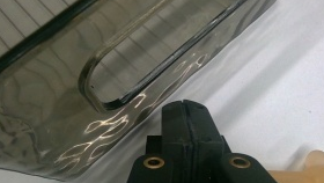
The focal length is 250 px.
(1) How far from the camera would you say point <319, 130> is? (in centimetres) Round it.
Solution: 11
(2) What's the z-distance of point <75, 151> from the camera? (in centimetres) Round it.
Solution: 9
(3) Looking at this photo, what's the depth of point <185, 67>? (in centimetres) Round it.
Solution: 11
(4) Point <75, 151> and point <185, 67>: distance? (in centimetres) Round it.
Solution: 6
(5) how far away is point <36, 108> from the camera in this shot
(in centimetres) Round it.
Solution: 6
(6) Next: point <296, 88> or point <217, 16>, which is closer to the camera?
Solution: point <217, 16>
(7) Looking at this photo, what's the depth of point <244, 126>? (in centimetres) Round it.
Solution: 12
